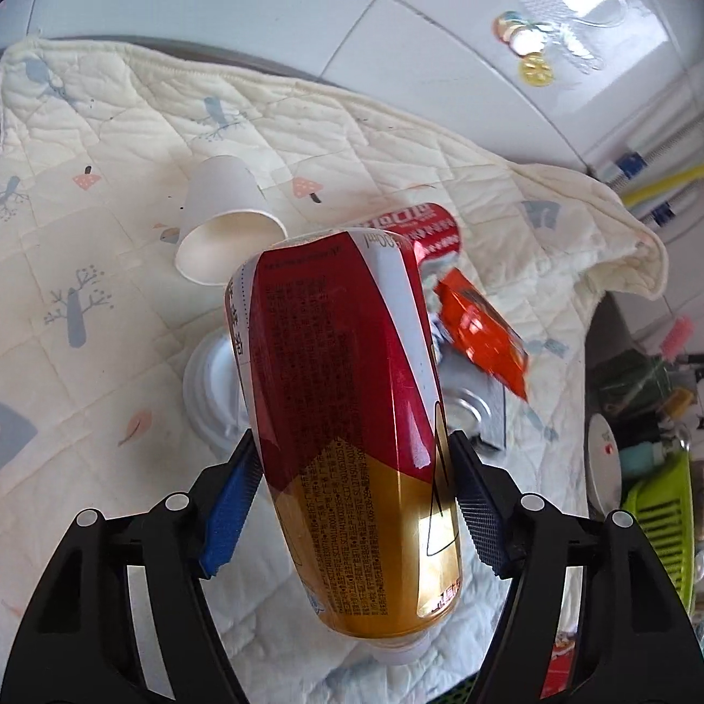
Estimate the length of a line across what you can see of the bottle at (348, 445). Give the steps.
True size ≈ 5.8 cm
Edge pixels: (260, 460), (447, 429)
Size in pixels = √((447 - 260)² + (460 - 429)²) = 190 px
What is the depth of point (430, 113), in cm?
27.3
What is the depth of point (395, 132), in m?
0.262
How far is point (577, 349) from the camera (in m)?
0.408
